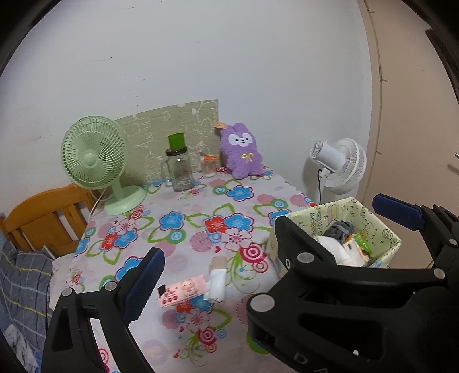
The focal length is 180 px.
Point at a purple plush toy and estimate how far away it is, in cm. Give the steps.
Pixel: (238, 144)
Edges: (226, 156), (256, 145)
Size in the image = √((256 - 226)² + (156 - 145)²) = 32 px
Actual size ≈ 11.6 cm
Depth = focal length × actual size / size in the image = 180 × 11.6 / 32 = 65.2 cm
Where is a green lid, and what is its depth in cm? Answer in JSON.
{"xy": [175, 140], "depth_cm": 50.1}
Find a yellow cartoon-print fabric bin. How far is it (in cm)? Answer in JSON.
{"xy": [314, 220], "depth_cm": 29.6}
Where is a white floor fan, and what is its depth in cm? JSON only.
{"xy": [343, 159], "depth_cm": 68.6}
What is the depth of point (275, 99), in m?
0.658
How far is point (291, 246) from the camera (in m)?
0.082
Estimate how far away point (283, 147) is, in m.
0.790
